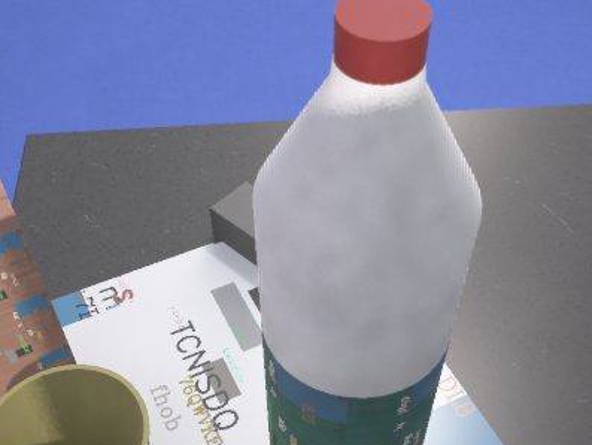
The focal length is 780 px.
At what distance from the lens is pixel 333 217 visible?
0.267 meters

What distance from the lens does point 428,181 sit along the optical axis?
0.266 metres

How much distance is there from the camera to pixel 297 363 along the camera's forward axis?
326mm

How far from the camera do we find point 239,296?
562 millimetres

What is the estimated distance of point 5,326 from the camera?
426 millimetres

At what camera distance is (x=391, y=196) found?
0.860 ft

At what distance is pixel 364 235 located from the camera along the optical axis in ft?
0.874

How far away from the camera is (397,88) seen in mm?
248

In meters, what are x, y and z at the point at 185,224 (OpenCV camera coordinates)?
(-0.086, 0.002, 0.611)

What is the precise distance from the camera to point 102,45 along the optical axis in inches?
81.27
